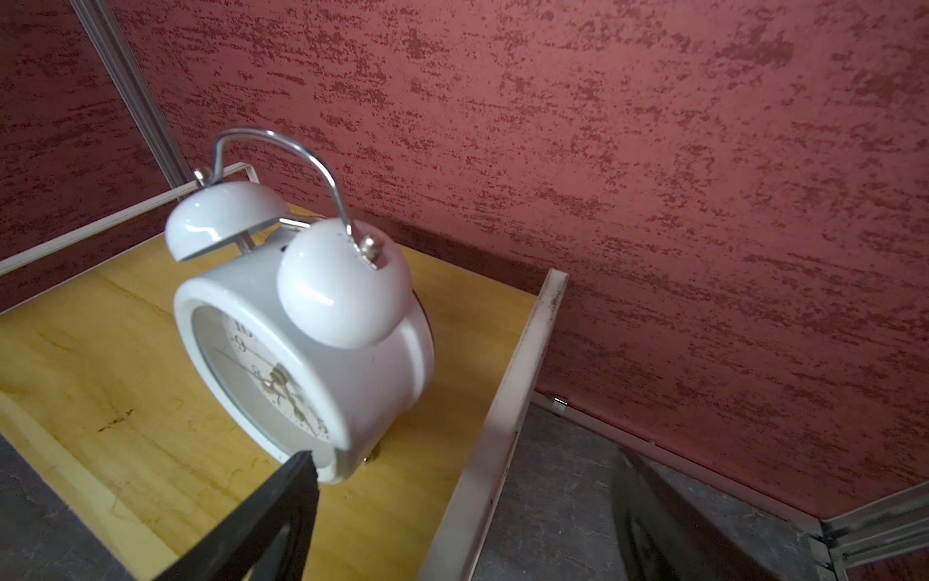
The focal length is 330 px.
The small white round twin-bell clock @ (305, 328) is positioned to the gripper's left.
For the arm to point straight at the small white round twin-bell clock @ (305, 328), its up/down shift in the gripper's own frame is 4 cm up.
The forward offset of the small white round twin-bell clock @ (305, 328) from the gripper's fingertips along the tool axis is 1 cm.
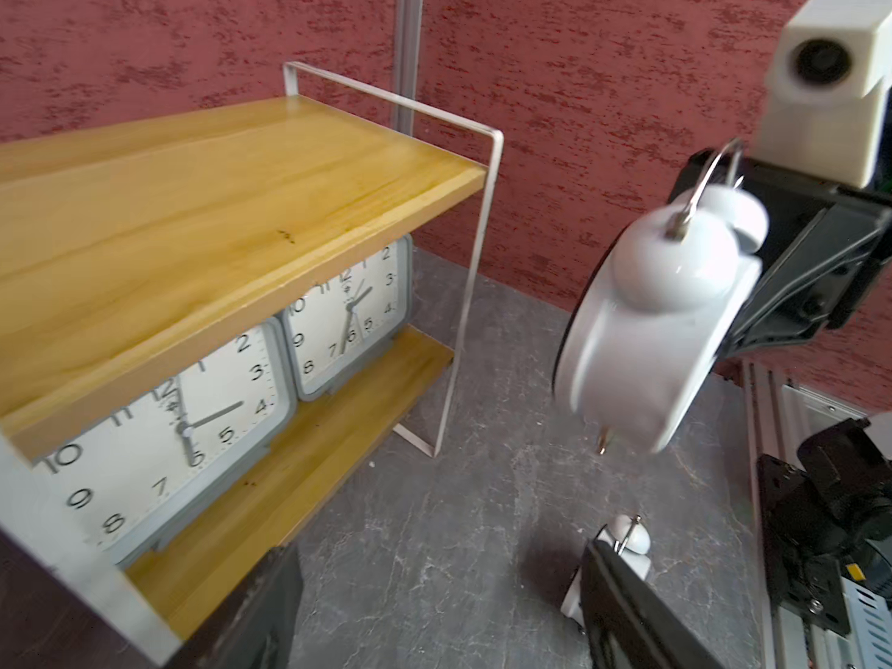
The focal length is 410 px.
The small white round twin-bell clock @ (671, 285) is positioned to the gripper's right.
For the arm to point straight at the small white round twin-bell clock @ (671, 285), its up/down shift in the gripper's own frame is 4 cm up.
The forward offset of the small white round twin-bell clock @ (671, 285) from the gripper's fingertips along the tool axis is 6 cm.
